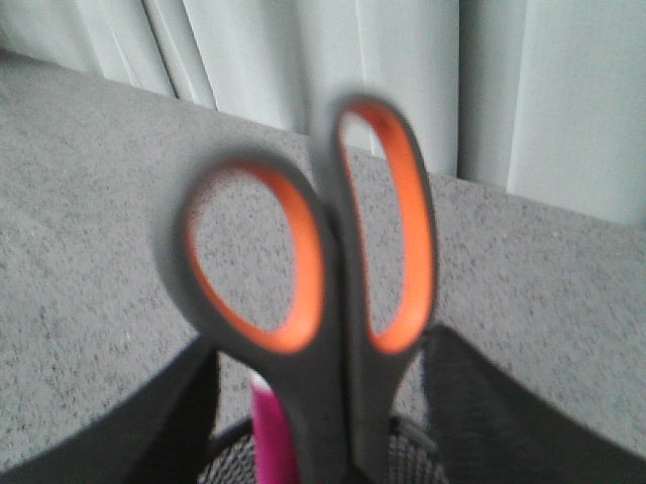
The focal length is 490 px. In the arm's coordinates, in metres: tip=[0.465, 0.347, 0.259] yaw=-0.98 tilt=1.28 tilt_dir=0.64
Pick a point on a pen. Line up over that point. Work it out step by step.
Pen: pixel (274, 435)
Going straight down, the gripper lands at: (329, 365)
Error right in the image: about -0.014 m
Error up in the image: about -0.012 m
Image right, in the arm's axes = (cos(yaw), sin(yaw)) = (cos(-0.98), sin(-0.98)) = (0.557, -0.830)
Image up, in the arm's axes = (-sin(yaw), cos(yaw)) = (0.830, 0.557)
Move = error right * image right + error up * image up = -0.014 * (0.557, -0.830) + (-0.012) * (0.830, 0.557) = (-0.018, 0.005) m
Target = tip + move = (0.465, 0.347) + (-0.018, 0.005) = (0.447, 0.352) m
Distance to move = sqrt((-0.018)^2 + 0.005^2) = 0.019 m
Lined up before the move (within 0.02 m)? 0.019 < 0.02, so yes
